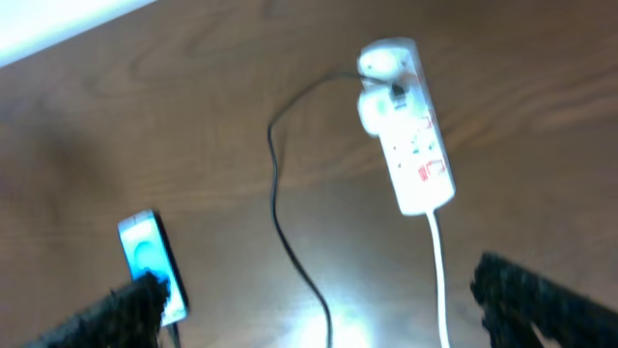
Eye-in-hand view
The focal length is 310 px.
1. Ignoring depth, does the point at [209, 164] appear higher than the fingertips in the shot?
Yes.
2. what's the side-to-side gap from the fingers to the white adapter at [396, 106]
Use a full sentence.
The lateral shift required before the jaws line up with the white adapter at [396, 106] is 0.098 metres right.
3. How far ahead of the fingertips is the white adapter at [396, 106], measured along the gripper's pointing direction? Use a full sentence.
The gripper's remaining advance to be level with the white adapter at [396, 106] is 0.275 metres.
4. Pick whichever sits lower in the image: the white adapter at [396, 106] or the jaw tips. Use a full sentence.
The jaw tips are lower in the image.
